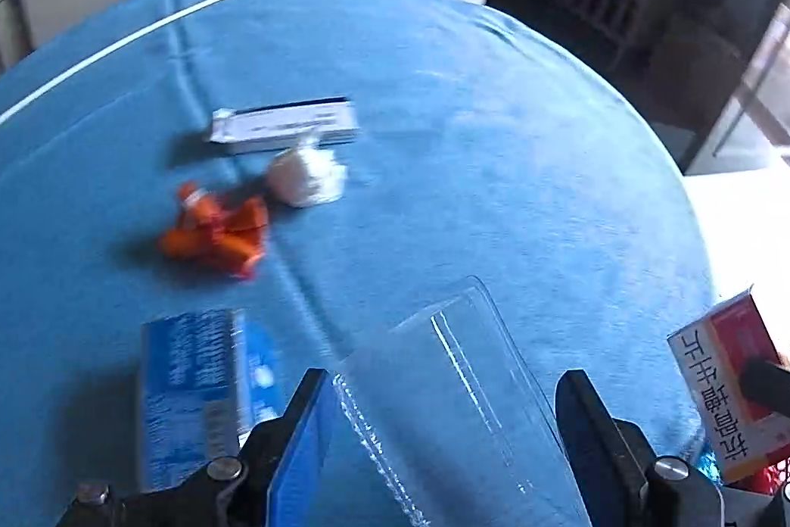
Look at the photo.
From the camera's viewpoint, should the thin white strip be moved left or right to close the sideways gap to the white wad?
Right.
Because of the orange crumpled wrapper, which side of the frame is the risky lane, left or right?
Left.
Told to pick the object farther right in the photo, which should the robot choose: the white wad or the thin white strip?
The white wad.
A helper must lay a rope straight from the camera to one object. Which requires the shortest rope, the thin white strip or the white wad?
The white wad.
